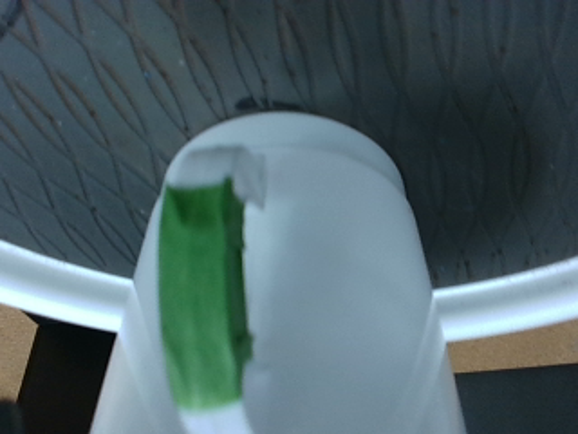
Given pixel (58,367) and pixel (262,53), the farther one from the lens is pixel (58,367).
Looking at pixel (526,212) and pixel (421,37), what sits nearer the lens is pixel (421,37).
From the camera, pixel (65,185) is more distant than pixel (383,96) by 2 cm.
